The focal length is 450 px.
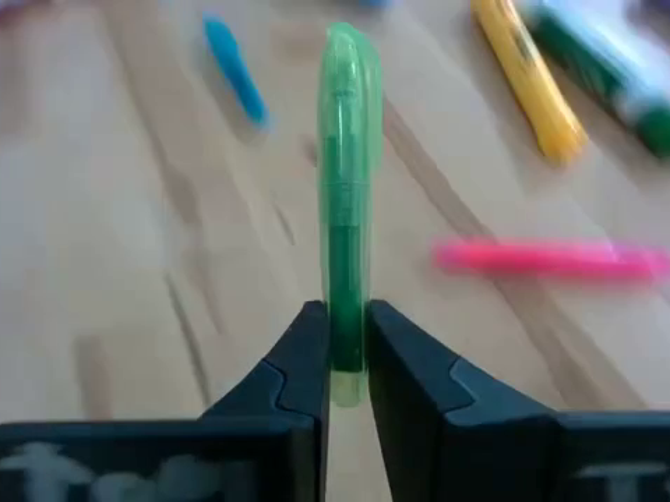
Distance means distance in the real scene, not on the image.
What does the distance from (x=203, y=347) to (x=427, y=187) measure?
0.397 feet

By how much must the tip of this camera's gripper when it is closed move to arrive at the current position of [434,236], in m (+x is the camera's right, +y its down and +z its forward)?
(0.038, -0.024, 0.090)

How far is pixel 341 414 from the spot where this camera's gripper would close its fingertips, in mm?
70

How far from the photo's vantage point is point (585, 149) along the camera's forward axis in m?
0.218

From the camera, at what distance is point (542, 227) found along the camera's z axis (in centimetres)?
20.0

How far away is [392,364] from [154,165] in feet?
0.607

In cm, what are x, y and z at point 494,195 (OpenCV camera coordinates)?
(7.1, -2.5, 20.8)

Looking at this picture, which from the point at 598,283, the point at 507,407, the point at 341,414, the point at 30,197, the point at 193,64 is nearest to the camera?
the point at 507,407

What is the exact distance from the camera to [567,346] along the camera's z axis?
176 millimetres

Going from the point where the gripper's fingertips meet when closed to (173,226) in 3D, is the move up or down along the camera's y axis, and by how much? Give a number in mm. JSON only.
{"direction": "up", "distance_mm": 29}

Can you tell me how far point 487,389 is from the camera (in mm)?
67

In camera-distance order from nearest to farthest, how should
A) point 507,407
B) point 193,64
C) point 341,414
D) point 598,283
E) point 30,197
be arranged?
point 507,407, point 341,414, point 598,283, point 30,197, point 193,64

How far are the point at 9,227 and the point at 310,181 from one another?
0.147 metres

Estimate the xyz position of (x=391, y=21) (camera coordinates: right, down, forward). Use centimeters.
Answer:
(3.3, -13.5, 26.8)

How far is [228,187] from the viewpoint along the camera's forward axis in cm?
21.5

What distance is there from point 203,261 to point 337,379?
11.5cm

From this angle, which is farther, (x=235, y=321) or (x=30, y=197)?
(x=30, y=197)

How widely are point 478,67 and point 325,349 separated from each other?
0.712 ft

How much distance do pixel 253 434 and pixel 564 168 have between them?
21.8 centimetres

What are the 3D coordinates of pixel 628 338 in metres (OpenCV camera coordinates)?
(0.111, 0.033, 0.177)

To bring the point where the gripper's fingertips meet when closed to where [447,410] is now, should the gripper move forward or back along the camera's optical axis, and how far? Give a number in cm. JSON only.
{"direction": "back", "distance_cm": 4.8}

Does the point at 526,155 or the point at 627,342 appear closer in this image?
the point at 627,342

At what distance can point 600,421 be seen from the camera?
0.039 m

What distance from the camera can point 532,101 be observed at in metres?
0.216

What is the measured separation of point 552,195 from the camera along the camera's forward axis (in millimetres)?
207

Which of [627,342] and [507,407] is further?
[627,342]

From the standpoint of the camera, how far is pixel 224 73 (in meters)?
0.252
